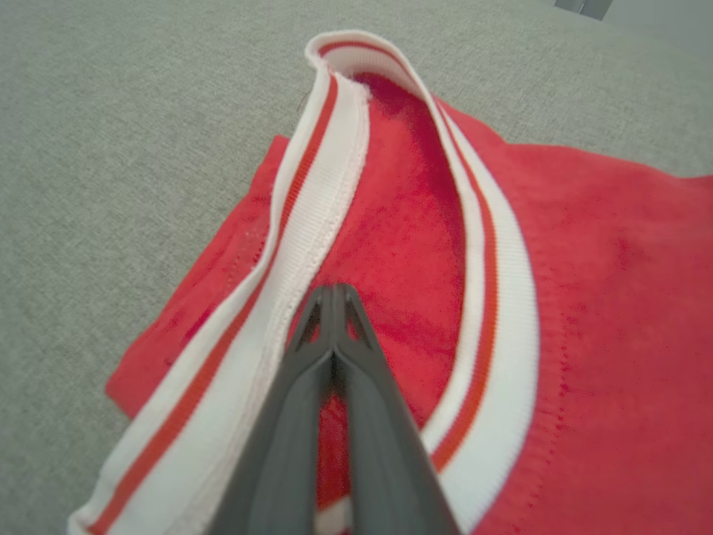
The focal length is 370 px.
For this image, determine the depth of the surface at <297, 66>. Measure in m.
approx. 0.183 m

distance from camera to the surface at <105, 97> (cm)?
approx. 16.2 cm

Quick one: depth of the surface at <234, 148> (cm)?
approx. 14.6 cm

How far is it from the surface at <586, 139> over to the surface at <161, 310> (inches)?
approx. 7.3 in

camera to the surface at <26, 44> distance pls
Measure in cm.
approx. 18.8 cm

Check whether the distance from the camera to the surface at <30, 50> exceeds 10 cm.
yep

